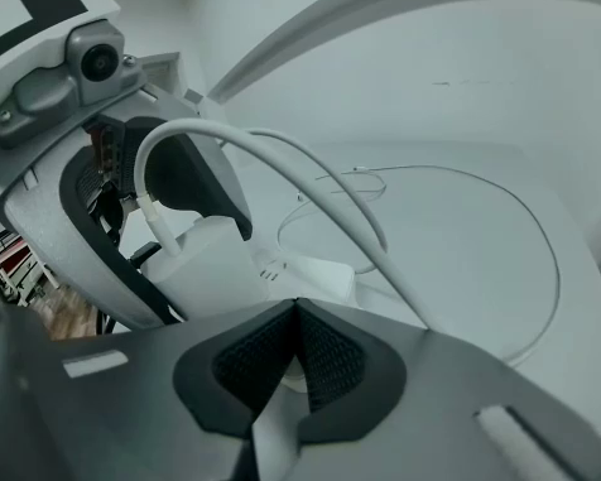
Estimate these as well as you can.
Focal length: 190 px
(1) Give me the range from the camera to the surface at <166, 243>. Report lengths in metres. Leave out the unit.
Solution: 0.083
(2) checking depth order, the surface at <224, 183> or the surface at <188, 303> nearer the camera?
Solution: surface at <188, 303>
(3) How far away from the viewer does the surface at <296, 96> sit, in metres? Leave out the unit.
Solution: 1.100
